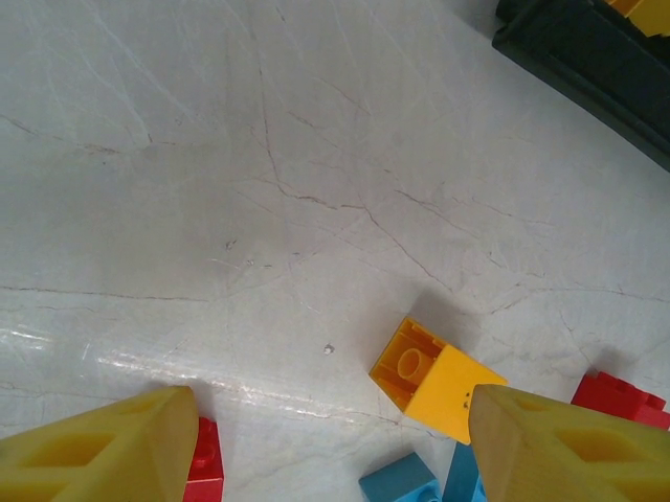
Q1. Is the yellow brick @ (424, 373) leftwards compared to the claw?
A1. Nope

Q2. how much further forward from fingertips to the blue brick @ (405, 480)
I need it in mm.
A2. Looks like 53 mm.

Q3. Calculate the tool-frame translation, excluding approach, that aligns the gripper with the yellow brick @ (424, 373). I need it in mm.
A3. Shift 36 mm to the right and 39 mm down.

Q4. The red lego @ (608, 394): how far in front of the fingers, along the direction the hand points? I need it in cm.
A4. 9.3 cm along the approach axis.

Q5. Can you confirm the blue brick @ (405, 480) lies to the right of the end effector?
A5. Yep

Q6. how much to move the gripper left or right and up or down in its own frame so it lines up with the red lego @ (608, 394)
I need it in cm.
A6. Aligning the claw with the red lego @ (608, 394) in the gripper's own frame takes 14.8 cm to the right and 9.0 cm down.

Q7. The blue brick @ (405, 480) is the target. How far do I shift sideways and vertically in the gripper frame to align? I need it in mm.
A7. The alignment correction needed for the blue brick @ (405, 480) in the gripper frame is 34 mm to the right and 103 mm down.

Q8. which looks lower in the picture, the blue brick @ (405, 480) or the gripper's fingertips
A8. The blue brick @ (405, 480) is lower in the picture.

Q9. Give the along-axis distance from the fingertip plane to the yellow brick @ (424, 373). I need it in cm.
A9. 5.4 cm.

